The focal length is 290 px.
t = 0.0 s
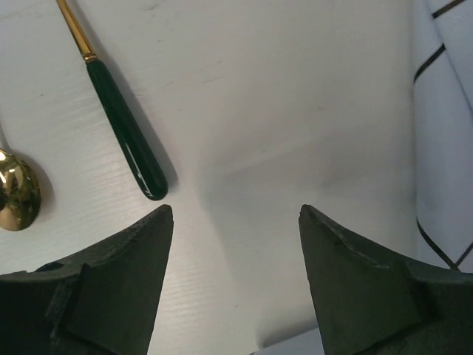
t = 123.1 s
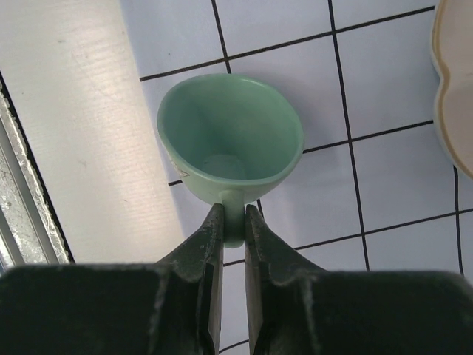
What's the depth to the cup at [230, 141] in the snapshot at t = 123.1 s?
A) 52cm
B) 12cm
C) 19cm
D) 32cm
C
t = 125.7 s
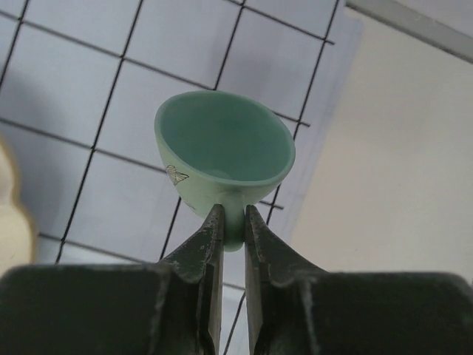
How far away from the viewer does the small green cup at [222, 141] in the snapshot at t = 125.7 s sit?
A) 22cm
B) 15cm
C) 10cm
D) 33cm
A
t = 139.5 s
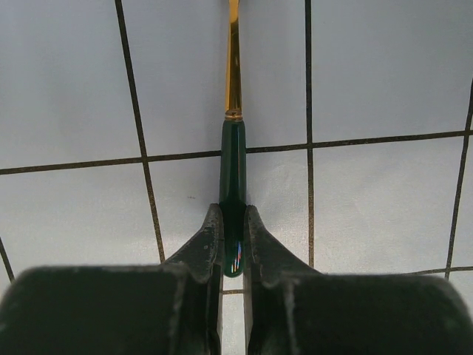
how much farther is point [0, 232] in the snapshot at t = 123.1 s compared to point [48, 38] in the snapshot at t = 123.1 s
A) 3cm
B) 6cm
A
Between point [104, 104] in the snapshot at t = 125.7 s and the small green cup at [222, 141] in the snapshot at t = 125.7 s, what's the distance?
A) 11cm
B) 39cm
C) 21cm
A
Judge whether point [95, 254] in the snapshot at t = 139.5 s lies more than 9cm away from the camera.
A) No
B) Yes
B
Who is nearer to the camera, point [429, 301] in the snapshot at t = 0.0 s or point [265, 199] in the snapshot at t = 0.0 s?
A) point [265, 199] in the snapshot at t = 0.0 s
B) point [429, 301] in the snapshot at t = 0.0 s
B
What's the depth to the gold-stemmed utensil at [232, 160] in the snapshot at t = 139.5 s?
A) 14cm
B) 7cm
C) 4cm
A
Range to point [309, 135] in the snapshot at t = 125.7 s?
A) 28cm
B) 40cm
A
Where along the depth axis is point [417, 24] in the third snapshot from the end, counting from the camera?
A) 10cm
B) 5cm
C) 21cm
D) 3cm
C
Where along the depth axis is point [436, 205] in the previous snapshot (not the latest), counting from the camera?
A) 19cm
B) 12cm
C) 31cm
C
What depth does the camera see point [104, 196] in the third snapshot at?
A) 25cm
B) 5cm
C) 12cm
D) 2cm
A
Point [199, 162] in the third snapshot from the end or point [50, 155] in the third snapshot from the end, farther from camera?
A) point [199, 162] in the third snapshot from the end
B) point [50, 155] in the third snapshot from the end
B
